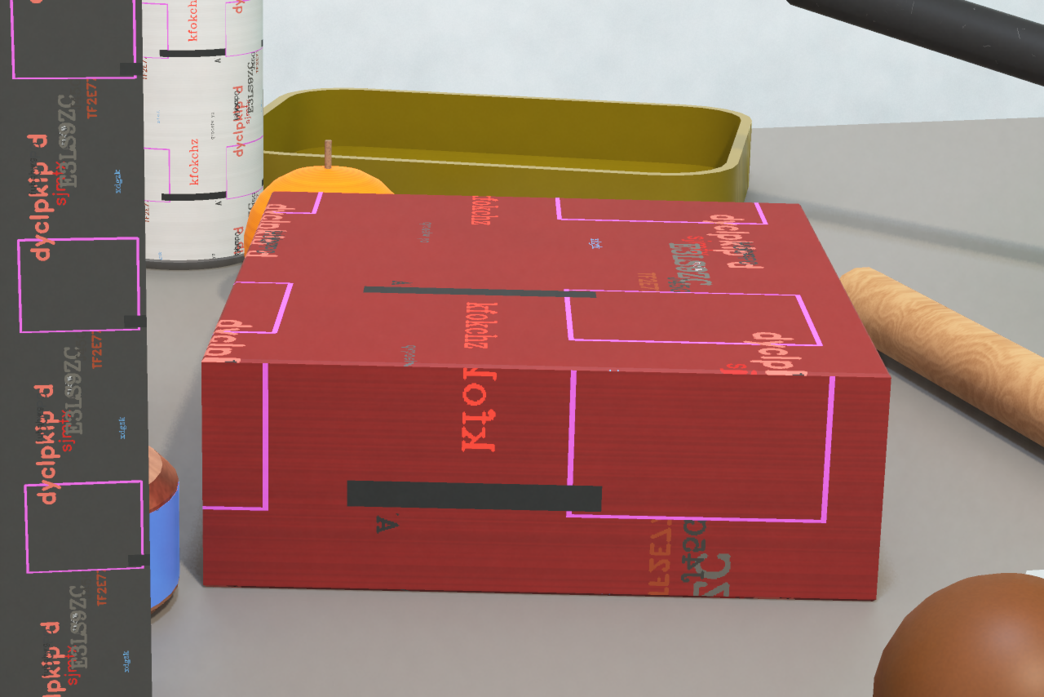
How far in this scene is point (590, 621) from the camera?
2.125ft

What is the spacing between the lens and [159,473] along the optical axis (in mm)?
643

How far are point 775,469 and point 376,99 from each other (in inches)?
23.60

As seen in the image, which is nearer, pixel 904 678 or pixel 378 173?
pixel 904 678

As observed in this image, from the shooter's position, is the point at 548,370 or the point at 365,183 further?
the point at 365,183

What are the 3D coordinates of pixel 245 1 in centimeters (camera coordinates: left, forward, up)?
(10.6, 97.6, 13.4)

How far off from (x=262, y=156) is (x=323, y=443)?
1.221ft

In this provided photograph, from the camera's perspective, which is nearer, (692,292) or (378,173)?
(692,292)

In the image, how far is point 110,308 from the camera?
50.8cm

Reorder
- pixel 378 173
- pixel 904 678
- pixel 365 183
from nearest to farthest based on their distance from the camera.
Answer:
pixel 904 678
pixel 365 183
pixel 378 173

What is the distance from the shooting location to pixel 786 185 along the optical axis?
117.8 centimetres

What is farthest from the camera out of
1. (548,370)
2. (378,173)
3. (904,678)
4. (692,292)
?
(378,173)

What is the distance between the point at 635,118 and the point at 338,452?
0.576 metres

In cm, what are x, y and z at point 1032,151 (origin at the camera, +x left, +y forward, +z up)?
(-25.7, 127.5, 9.9)

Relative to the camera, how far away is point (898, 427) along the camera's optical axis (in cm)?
81.7

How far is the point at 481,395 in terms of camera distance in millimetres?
650

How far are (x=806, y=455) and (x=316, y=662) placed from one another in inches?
5.44

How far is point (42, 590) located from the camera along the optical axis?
52.1cm

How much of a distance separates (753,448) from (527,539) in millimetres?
63

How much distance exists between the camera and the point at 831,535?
0.661 metres

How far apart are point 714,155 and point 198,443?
47.4 cm

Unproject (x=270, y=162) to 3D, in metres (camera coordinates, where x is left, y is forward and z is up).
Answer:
(0.106, 1.065, 0.078)

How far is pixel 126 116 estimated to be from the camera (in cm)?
49.8
